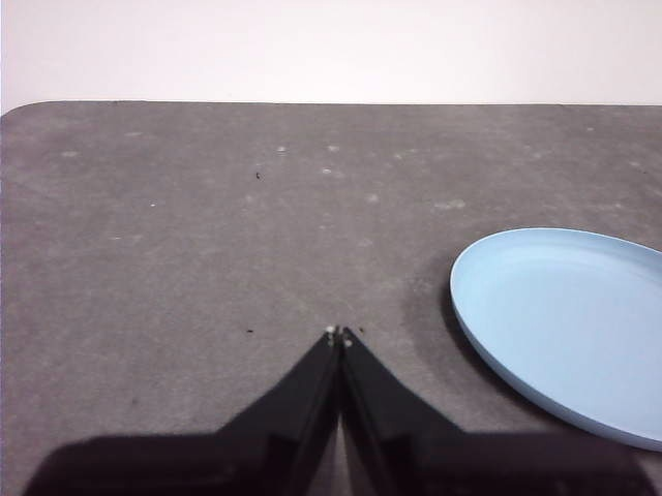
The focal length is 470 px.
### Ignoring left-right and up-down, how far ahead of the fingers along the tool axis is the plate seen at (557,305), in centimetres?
18.4

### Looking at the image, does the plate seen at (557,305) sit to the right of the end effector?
Yes

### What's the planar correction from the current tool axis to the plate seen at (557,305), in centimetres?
right: 15.4, then down: 8.3

